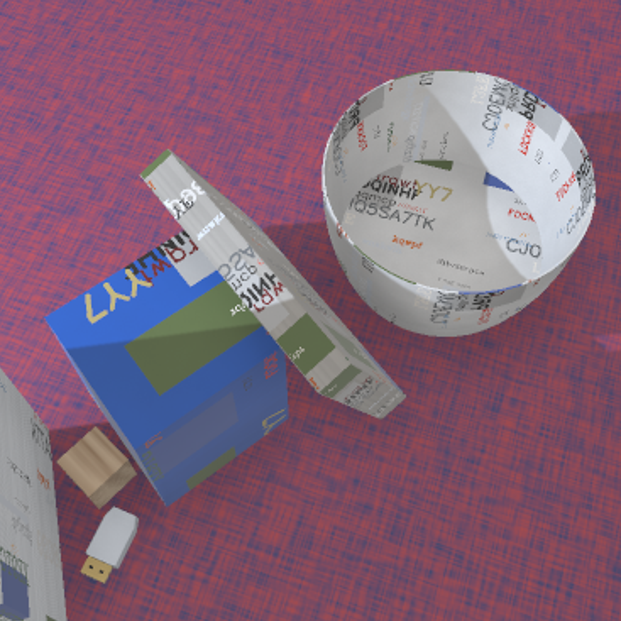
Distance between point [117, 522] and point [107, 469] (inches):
1.1
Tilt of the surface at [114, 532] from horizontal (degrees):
0
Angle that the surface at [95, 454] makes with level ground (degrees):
0
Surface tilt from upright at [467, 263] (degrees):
90
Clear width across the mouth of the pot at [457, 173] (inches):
5.9
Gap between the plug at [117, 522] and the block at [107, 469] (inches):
0.3
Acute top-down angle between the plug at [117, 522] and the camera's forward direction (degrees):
22
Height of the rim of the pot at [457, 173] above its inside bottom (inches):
2.9
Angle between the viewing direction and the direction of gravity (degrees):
26
